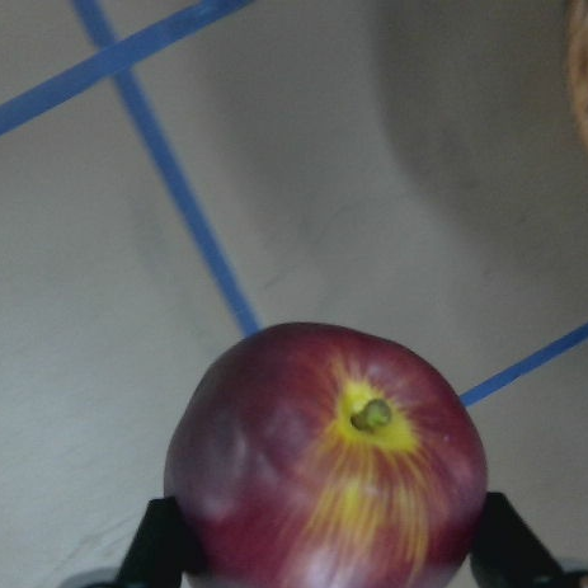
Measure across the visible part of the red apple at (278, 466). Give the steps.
Actual span ≈ 7.5 cm
Edge pixels: (167, 466), (484, 466)
Span in the image = 484 - 167 = 317 px
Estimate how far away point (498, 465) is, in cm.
36.0
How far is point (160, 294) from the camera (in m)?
0.28
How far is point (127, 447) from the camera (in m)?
0.30
